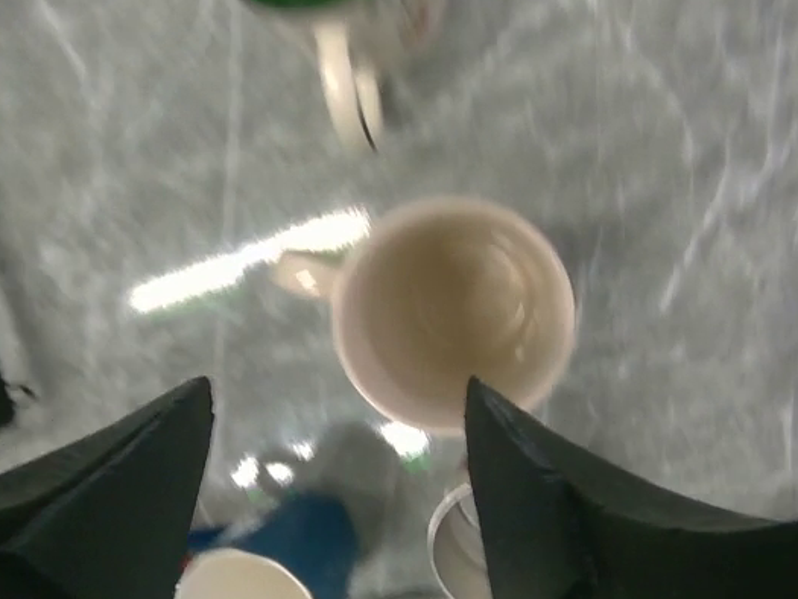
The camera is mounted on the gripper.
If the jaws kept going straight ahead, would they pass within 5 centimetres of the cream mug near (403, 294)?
no

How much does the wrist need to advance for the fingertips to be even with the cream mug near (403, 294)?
9.3 centimetres

